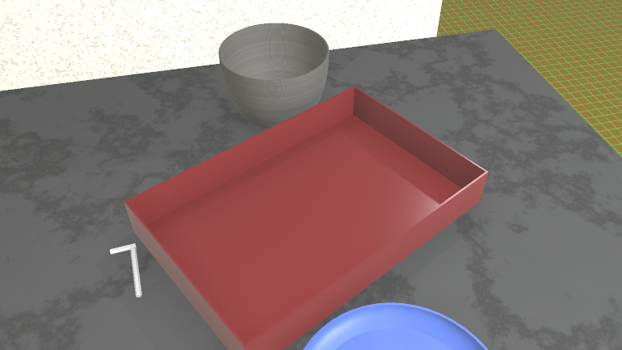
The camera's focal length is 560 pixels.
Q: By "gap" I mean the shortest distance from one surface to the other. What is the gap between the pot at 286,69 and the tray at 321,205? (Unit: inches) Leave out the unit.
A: 0.5
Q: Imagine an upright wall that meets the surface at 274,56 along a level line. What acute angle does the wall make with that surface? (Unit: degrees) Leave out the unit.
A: 13
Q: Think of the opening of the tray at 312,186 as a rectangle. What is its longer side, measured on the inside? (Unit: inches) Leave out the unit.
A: 11.3
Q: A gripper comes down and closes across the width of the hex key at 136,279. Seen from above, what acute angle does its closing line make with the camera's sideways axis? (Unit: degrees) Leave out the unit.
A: 18
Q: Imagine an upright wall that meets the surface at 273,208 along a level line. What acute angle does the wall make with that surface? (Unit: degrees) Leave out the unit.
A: 90
